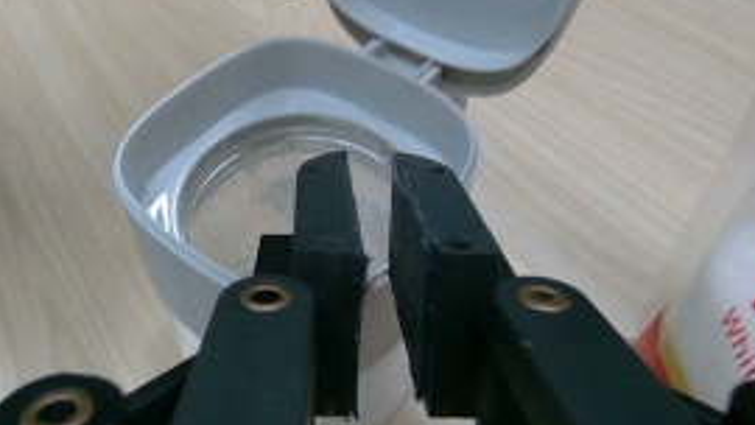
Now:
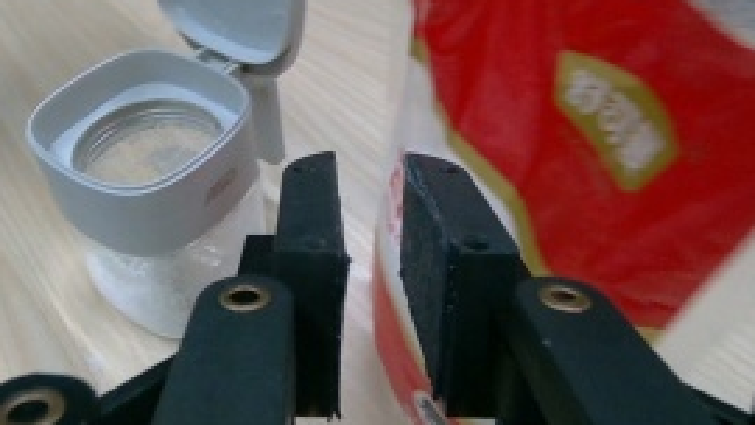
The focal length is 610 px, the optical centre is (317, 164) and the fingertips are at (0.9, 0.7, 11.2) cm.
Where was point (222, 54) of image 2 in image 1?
[413, 51]
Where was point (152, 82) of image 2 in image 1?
[294, 88]
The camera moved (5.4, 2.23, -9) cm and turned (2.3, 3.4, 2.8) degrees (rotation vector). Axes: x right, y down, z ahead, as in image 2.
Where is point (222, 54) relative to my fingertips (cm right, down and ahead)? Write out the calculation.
Match in image 1: (413, 51)
Lens distortion: small
With the camera's turn undone = (413, 51) rotated by (-2.3, -3.4, -2.8) degrees = (371, 73)
Parallax in x = 371 − 222 = 149 px
Pixels from centre = 371 − 317 = 54 px
Depth = (focal length × move right − pixels from centre × move ahead) ÷ parallax = (610 × 5.4 − 54 × (-9)) ÷ 149 = (3294 − (-486)) ÷ 149 = 3780 ÷ 149 = 25.4 cm
Right of the camera = (x − centre x) × depth ÷ focal length = (222 − 317) × 25.4 ÷ 610 = -4.0 cm
Down from the camera = (y − centre y) × depth ÷ focal length = (54 − 164) × 25.4 ÷ 610 = -4.6 cm
From the fingertips = (right, down, depth) − fingertips = (-4.0, -4.6, 25.4) − (0.9, 0.7, 11.2) = (-4.9, -5.3, 14.2) cm
Between the fingers? no
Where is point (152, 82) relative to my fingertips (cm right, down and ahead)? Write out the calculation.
Match in image 1: (294, 88)
Lens distortion: small
With the camera's turn undone = (294, 88) rotated by (-2.3, -3.4, -2.8) degrees = (255, 115)
Parallax in x = 255 − 152 = 103 px
Pixels from centre = 255 − 317 = -62 px
Depth = (focal length × move right − pixels from centre × move ahead) ÷ parallax = (610 × 5.4 − (-62) × (-9)) ÷ 103 = (3294 − 558) ÷ 103 = 2736 ÷ 103 = 26.6 cm
Right of the camera = (x − centre x) × depth ÷ focal length = (152 − 317) × 26.6 ÷ 610 = -7.2 cm
Down from the camera = (y − centre y) × depth ÷ focal length = (82 − 164) × 26.6 ÷ 610 = -3.6 cm
From the fingertips = (right, down, depth) − fingertips = (-7.2, -3.6, 26.6) − (0.9, 0.7, 11.2) = (-8.1, -4.3, 15.4) cm
Between the fingers? no
